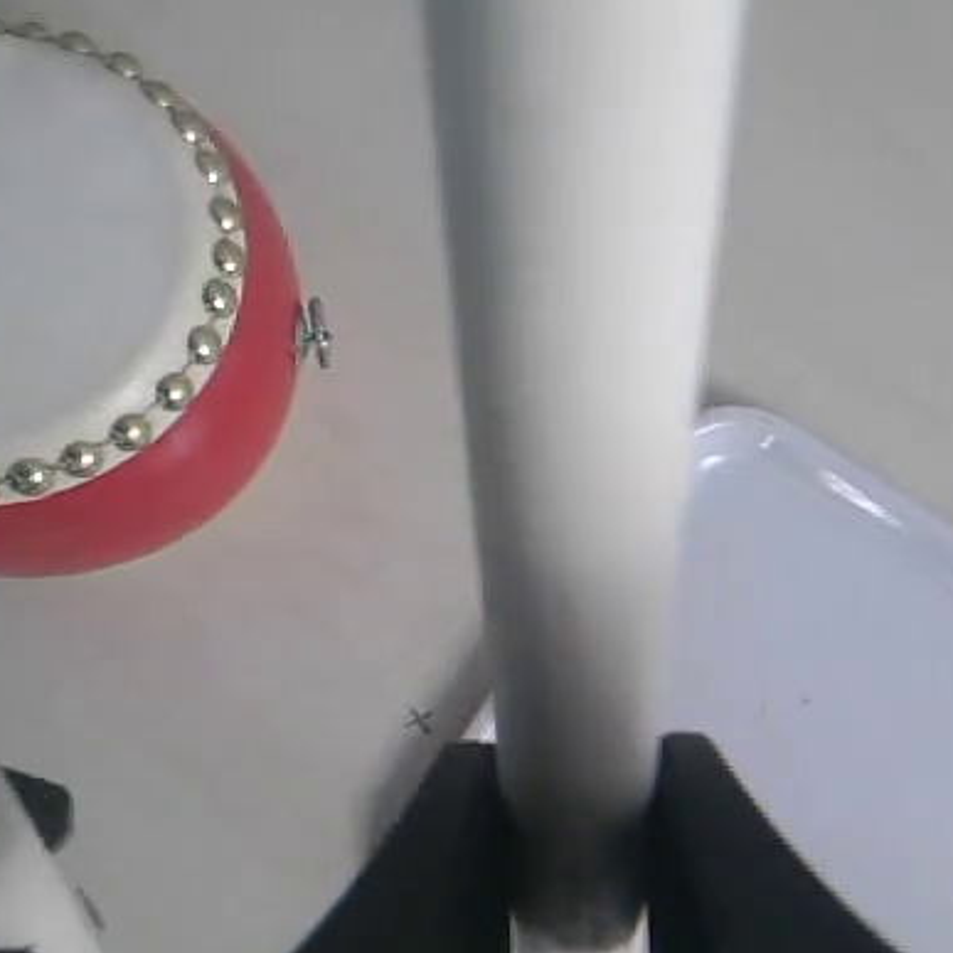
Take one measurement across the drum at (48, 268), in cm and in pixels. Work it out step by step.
Real size ≈ 13.0 cm
Opposite edges: (48, 33), (48, 572)
Size in the image = 572 − 33 = 539 px
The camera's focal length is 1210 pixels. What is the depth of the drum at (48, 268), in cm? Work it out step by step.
Depth = focal length × real size ÷ size in the image = 1210 × 13.0 ÷ 539 = 29.2 cm
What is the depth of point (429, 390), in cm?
39.0
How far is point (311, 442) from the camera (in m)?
0.383
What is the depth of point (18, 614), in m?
0.364
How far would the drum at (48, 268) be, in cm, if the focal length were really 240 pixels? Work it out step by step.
Depth = focal length × real size ÷ size in the image = 240 × 13.0 ÷ 539 = 5.8 cm
